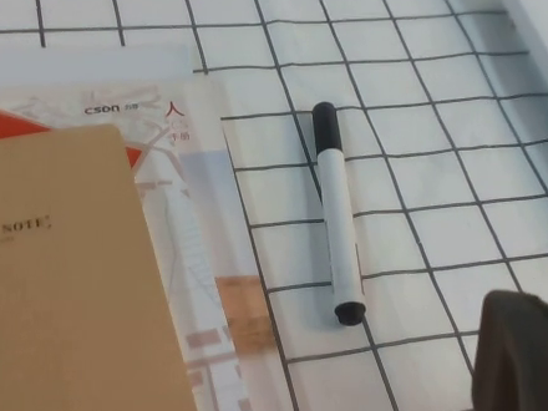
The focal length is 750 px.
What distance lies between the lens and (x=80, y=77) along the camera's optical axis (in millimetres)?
440

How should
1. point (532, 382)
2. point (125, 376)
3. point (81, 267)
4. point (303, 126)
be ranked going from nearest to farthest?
1. point (532, 382)
2. point (125, 376)
3. point (81, 267)
4. point (303, 126)

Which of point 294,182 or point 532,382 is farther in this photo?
point 294,182

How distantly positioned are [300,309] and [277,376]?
0.140ft

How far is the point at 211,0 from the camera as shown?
1.657ft

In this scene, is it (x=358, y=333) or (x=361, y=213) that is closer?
(x=358, y=333)

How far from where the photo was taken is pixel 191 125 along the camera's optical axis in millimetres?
431

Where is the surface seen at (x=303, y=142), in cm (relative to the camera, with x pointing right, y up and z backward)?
(1.7, 3.8, -44.9)

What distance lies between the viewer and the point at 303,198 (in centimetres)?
42.6

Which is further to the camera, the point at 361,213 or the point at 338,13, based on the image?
the point at 338,13

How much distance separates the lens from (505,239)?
436 millimetres

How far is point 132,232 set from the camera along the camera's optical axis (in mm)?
351

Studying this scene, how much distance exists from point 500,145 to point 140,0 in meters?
0.249

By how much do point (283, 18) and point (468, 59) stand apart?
0.424ft

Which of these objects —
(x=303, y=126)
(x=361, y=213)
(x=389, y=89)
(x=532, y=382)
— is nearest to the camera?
(x=532, y=382)

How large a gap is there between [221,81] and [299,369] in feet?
0.623

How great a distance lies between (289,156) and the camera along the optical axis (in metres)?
0.442

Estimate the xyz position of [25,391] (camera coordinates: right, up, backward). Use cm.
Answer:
(-10.0, -7.5, -30.4)

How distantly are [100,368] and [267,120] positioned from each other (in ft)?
0.645

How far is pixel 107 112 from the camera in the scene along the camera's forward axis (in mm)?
403

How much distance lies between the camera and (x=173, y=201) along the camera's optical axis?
0.380 m

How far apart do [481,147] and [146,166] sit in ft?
0.696

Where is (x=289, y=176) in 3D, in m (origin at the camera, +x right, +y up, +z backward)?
(0.009, 0.017, -0.434)
